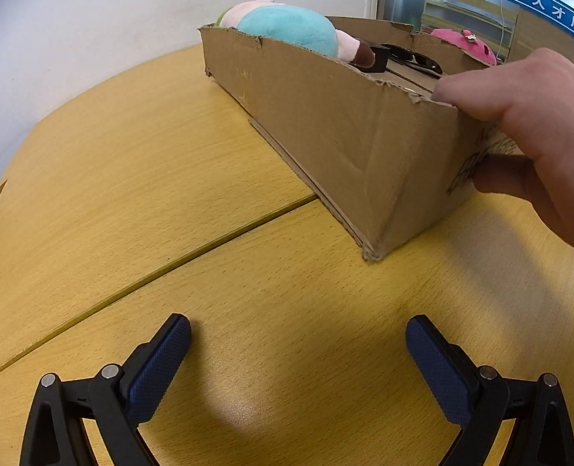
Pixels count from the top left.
**Question:** Depth reading at the spot at x=189, y=231? Tell me briefly.
**Answer:** Roughly 14.2 cm.

**Question:** Checking: how far is the spot at x=159, y=369 from my camera right now? Tell me briefly.
**Answer:** Around 7.3 cm.

**Question:** Depth order question: does the spot at x=339, y=80 come after the spot at x=408, y=234 going away from the camera? True or false?
**Answer:** false

**Question:** How much larger is the depth of the spot at x=205, y=129 than that of the spot at x=285, y=157? Tell me briefly.
**Answer:** About 4.2 cm further away.

**Question:** Checking: how far is the spot at x=285, y=157 from the spot at x=189, y=231? Tell me briefly.
**Answer:** Roughly 8.2 cm in a straight line.

**Question:** Estimate how far from the lens the spot at x=408, y=361 is. Answer in a sentence.
**Answer:** That's 9.3 cm.

**Question:** What is the true 3D distance from the spot at x=159, y=369 to the spot at x=205, y=129? Answer in a sentence.
**Answer:** I get 20.4 cm.

